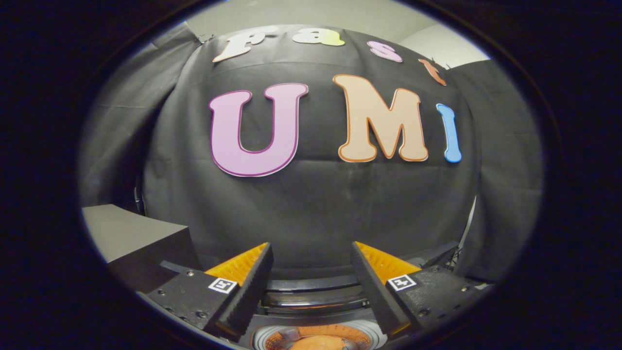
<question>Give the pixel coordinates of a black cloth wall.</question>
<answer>(311,204)</answer>
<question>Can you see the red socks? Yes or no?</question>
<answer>no</answer>
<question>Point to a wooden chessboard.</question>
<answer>wooden chessboard not found</answer>
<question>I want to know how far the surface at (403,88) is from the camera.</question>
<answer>~34.5 cm</answer>
